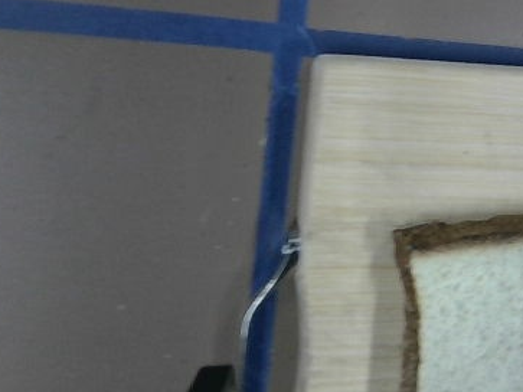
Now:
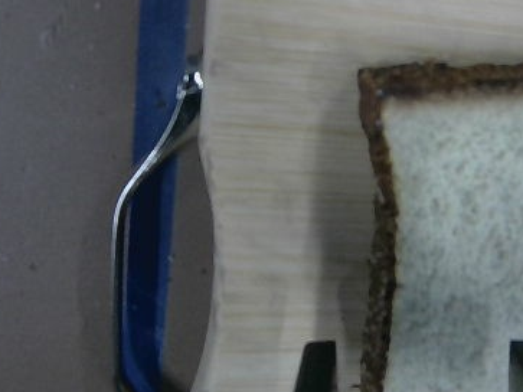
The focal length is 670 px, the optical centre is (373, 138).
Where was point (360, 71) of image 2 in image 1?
[395, 231]
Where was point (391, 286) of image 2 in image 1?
[416, 362]
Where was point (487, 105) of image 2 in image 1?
[471, 250]
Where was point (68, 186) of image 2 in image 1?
[210, 308]
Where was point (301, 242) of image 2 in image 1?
[359, 336]
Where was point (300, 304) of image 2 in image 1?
[358, 376]
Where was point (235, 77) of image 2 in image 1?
[320, 240]
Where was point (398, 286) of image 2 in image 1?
[421, 362]
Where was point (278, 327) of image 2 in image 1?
out of view
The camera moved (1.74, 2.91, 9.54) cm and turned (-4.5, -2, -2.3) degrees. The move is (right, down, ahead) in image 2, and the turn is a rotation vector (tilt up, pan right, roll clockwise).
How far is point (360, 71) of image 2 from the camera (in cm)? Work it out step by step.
In image 1: (395, 231)
Lens distortion: small
Without the rotation = (395, 231) rotated by (4.5, 2, 2.3) degrees = (416, 179)
Parallax in y = 179 − 71 = 108 px
Pixels from centre = 179 − 138 = 41 px
Depth = (focal length × move down − pixels from centre × move ahead) ÷ parallax = (670 × 2.91 − 41 × 9.54) ÷ 108 = (1949.7 − 391.14) ÷ 108 = 1558.56 ÷ 108 = 14.4 cm
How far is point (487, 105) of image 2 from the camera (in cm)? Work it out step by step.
In image 1: (471, 250)
Lens distortion: small
Without the rotation = (471, 250) rotated by (4.5, 2, 2.3) degrees = (490, 201)
Parallax in y = 201 − 105 = 96 px
Pixels from centre = 201 − 138 = 63 px
Depth = (focal length × move down − pixels from centre × move ahead) ÷ parallax = (670 × 2.91 − 63 × 9.54) ÷ 96 = (1949.7 − 601.02) ÷ 96 = 1348.68 ÷ 96 = 14.0 cm
